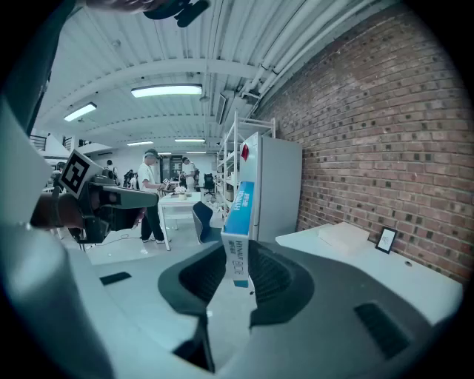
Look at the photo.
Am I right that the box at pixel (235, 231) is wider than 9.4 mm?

yes

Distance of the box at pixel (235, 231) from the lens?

about 88 mm

